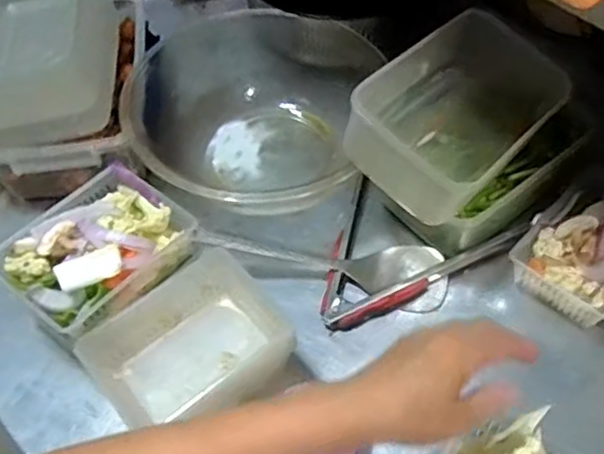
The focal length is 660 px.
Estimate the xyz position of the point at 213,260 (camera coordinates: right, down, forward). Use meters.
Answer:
(-0.082, 0.034, 0.647)

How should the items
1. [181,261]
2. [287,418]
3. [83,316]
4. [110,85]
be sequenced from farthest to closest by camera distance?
[110,85]
[181,261]
[83,316]
[287,418]

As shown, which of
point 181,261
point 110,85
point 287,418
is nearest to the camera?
point 287,418

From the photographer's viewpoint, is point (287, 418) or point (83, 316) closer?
point (287, 418)

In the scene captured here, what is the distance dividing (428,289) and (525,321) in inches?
4.11

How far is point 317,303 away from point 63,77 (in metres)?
0.353

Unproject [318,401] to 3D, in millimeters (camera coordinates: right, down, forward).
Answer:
(11, 109, 405)

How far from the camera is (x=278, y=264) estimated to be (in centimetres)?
67.2

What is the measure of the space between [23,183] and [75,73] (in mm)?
150

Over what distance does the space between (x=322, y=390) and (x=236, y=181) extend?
1.348 ft

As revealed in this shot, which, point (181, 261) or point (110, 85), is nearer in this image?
point (181, 261)

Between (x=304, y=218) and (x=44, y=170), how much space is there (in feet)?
0.920

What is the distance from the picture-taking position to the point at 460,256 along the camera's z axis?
0.687 meters

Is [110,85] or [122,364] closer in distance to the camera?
[122,364]

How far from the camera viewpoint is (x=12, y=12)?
86.4 cm

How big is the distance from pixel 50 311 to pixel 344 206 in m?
0.321

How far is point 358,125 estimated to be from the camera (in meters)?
0.627

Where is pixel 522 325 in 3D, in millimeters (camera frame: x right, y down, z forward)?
(228, 102, 647)

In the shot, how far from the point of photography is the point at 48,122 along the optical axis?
73.8cm

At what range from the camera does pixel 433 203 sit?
2.023 ft

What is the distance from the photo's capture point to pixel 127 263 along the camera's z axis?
2.002 ft

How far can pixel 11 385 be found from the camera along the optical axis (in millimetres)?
675

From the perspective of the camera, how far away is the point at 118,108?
2.416ft
